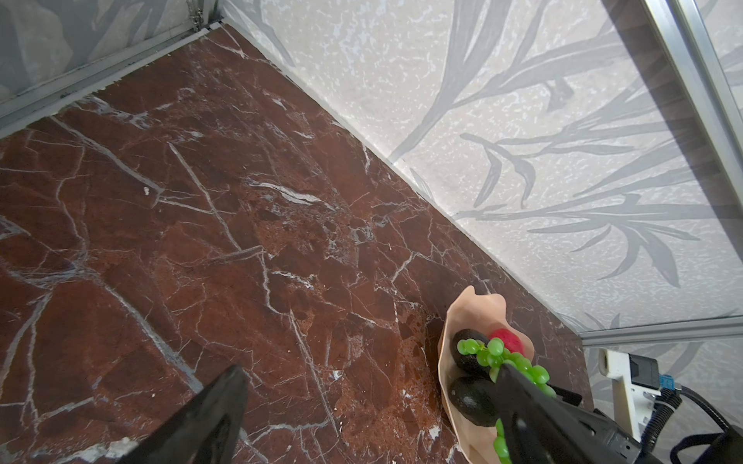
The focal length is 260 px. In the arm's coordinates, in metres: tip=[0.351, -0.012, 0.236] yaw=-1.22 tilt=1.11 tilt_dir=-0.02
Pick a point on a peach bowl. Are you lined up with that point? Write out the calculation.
Peach bowl: pixel (476, 311)
Spot straight below the gripper: (234, 385)
Error right in the image ≈ 0.361 m
Error up in the image ≈ 0.105 m
Image right, in the arm's axes = (cos(yaw), sin(yaw)) = (cos(-1.22), sin(-1.22)) = (0.344, -0.939)
Image up, in the arm's axes = (-sin(yaw), cos(yaw)) = (0.939, 0.344)
Move = error right × image right + error up × image up = 0.361 × (0.344, -0.939) + 0.105 × (0.939, 0.344) = (0.223, -0.303) m
Goal = tip + move = (0.351, -0.012) + (0.223, -0.303) = (0.574, -0.315) m
Length of the move = √(0.223² + (-0.303)²) = 0.376 m
Lined up (within 0.02 m)? 0.376 ≥ 0.02, so no
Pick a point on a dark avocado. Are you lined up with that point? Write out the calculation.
Dark avocado: pixel (470, 390)
Spot straight below the gripper: (234, 385)
Error right in the image ≈ 0.303 m
Error up in the image ≈ -0.007 m
Image right, in the arm's axes = (cos(yaw), sin(yaw)) = (cos(-1.22), sin(-1.22)) = (0.344, -0.939)
Image up, in the arm's axes = (-sin(yaw), cos(yaw)) = (0.939, 0.344)
Move = error right × image right + error up × image up = 0.303 × (0.344, -0.939) + (-0.007) × (0.939, 0.344) = (0.098, -0.287) m
Goal = tip + move = (0.351, -0.012) + (0.098, -0.287) = (0.449, -0.299) m
Length of the move = √(0.098² + (-0.287)²) = 0.303 m
Lined up (within 0.02 m)? 0.303 ≥ 0.02, so no
